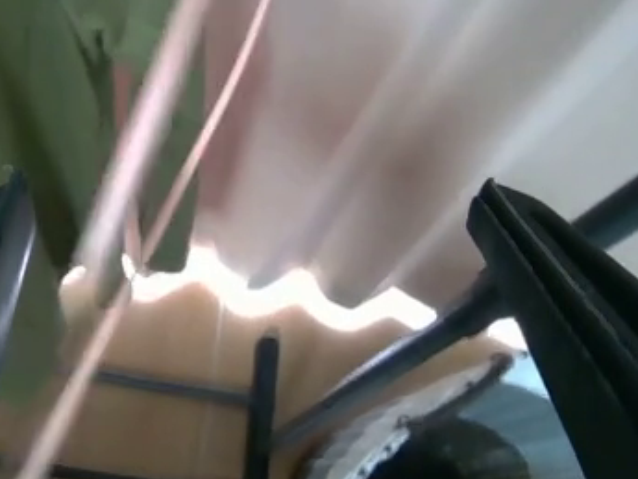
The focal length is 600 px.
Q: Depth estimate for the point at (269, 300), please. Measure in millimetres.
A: Somewhere near 1062 millimetres.
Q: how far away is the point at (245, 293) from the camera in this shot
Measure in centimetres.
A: 104.7 centimetres or so.
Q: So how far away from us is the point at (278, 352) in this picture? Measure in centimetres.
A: That's 104.2 centimetres.
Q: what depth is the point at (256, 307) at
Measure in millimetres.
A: That's 1055 millimetres.
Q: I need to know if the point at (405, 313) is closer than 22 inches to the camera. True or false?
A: False.
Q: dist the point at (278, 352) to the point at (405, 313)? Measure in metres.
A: Roughly 0.252 metres.
